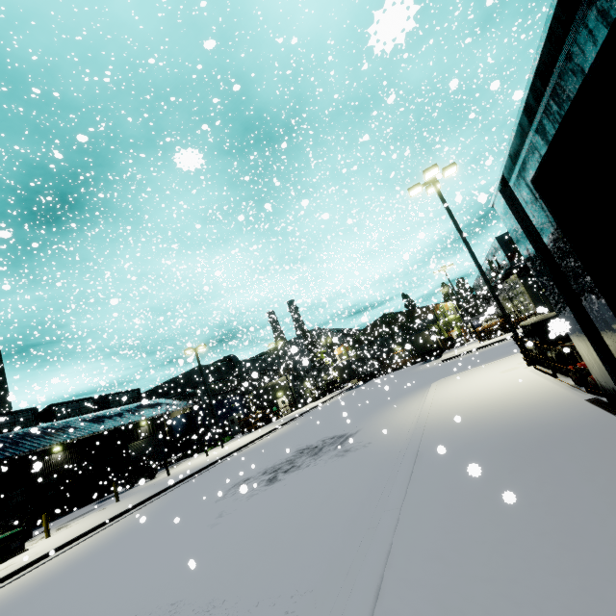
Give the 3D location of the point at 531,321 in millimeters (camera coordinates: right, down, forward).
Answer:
(7566, 472, 10414)

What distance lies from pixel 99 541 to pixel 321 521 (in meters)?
11.4

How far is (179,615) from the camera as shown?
5129mm

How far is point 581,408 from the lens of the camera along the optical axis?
6.55 meters

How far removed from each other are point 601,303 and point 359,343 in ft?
186

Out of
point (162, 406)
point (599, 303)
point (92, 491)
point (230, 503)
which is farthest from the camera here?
point (162, 406)

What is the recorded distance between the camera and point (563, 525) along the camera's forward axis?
350cm

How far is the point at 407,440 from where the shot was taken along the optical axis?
385 inches

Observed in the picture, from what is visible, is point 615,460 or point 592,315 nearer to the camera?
point 615,460

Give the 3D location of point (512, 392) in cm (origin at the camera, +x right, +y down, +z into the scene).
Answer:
(657, 270, 989)

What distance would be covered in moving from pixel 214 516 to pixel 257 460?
7.28 metres

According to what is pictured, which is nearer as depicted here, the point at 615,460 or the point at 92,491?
the point at 615,460

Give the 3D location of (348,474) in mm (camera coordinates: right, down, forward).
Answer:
(1177, 4803, 8859)

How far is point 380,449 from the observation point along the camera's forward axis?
398 inches

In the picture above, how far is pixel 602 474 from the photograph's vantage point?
4.12 meters

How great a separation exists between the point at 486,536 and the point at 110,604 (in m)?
7.71

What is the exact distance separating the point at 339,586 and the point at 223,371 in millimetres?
42835

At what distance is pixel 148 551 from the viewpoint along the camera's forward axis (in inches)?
349

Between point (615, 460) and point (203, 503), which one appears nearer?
point (615, 460)

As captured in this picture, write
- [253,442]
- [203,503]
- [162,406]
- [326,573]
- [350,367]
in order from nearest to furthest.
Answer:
[326,573]
[203,503]
[253,442]
[162,406]
[350,367]

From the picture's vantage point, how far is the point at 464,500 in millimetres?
4758

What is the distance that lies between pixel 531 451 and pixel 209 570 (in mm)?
6705

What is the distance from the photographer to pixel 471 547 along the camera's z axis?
12.1ft
